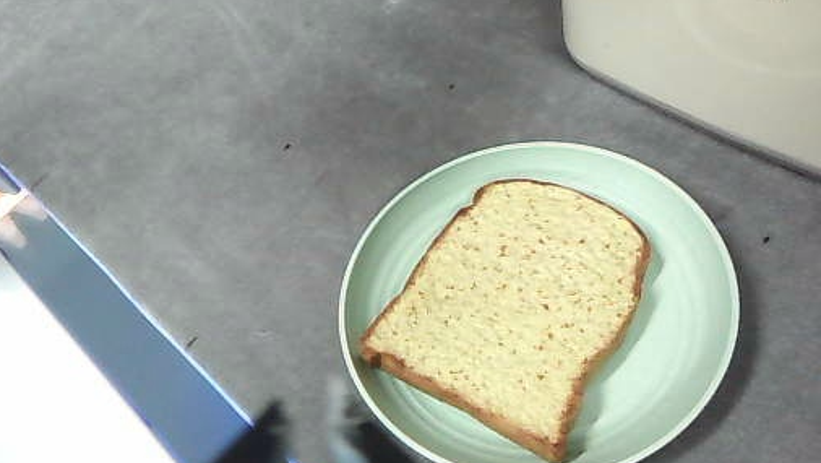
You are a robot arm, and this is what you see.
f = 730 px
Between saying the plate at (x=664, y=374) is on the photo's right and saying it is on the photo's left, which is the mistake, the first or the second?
The second.
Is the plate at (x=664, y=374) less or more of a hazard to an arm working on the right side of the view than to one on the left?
More.
